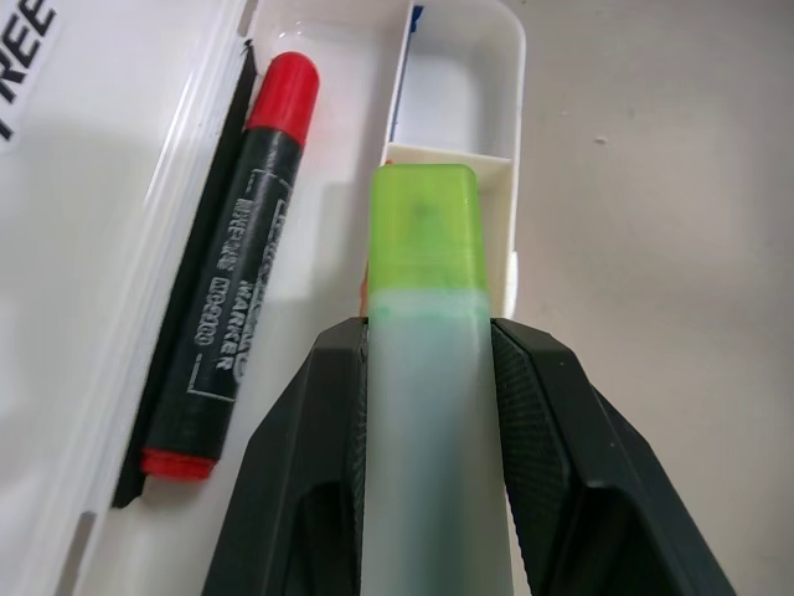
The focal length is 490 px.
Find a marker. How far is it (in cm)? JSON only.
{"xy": [182, 446], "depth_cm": 10.3}
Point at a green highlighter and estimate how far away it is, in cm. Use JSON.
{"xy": [434, 497], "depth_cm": 8.0}
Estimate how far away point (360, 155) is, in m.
0.14
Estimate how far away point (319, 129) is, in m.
0.15
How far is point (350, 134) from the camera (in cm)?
14.7
